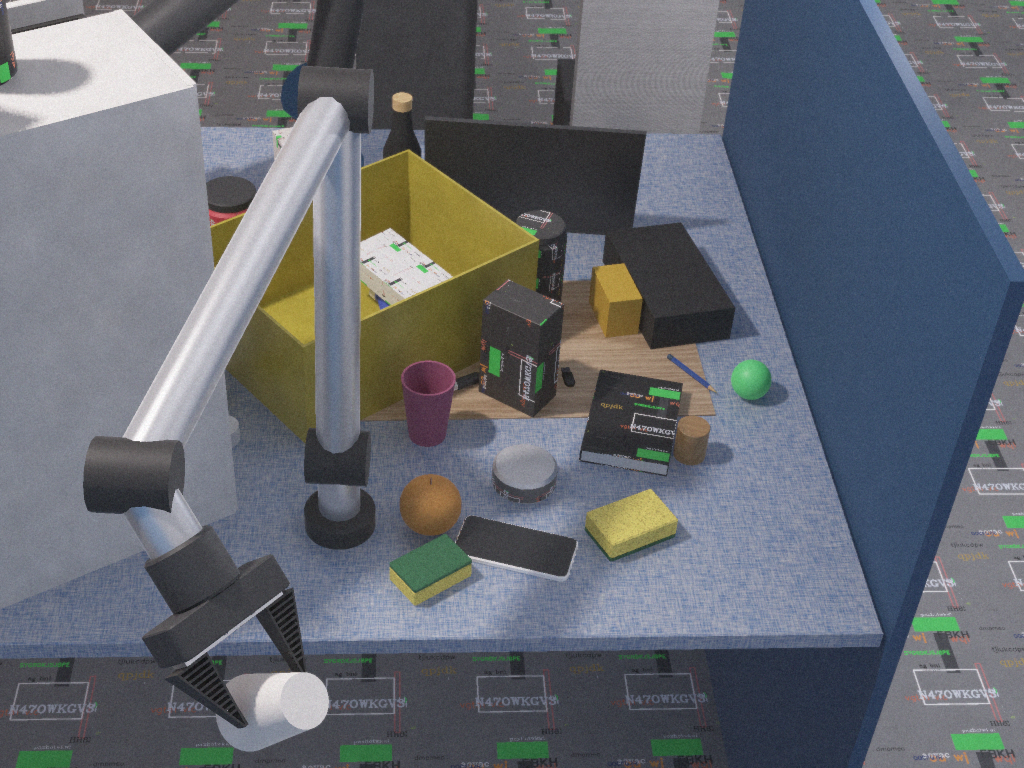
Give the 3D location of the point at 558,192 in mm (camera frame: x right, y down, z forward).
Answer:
(74, -303, 2313)

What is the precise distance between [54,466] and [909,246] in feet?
3.304

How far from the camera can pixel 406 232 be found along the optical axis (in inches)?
91.06

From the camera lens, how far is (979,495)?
3180mm

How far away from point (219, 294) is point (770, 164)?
1197 millimetres

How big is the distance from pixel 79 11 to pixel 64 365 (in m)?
0.409

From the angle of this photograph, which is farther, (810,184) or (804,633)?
(810,184)

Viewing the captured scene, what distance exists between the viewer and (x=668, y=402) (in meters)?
2.032

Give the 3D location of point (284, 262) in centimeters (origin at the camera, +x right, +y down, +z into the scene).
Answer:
(-33.7, -18.0, 216.8)

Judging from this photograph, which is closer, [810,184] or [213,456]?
[213,456]

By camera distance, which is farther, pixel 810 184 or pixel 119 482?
pixel 810 184

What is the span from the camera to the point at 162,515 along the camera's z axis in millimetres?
1272

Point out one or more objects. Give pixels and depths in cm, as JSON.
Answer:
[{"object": "can", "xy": [524, 474], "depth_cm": 188.9}, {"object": "box", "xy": [397, 267], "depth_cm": 211.0}]

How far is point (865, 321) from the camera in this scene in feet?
6.065

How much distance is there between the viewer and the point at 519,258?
6.720 ft

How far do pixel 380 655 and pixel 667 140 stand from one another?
1.094m

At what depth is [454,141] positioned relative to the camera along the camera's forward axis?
2.244m

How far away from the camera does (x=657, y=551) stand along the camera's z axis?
1.845 m
